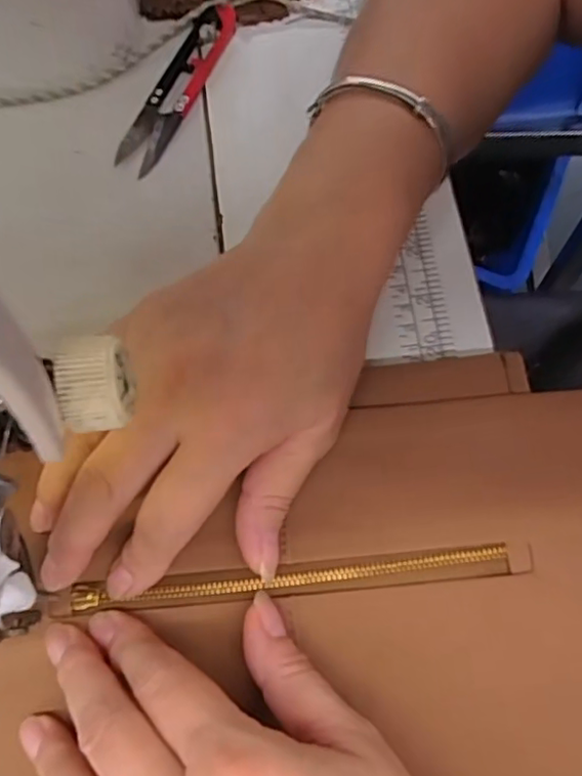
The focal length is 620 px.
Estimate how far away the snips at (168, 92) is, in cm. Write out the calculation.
Edges: (235, 10), (138, 175)
Actual size: about 9.6 cm
Apparent size = sqrt((235 - 138)^2 + (175 - 10)^2) = 191 px
Distance from the camera = focal length * actual size / apparent size = 620 * 9.6 / 191 = 31.2 cm
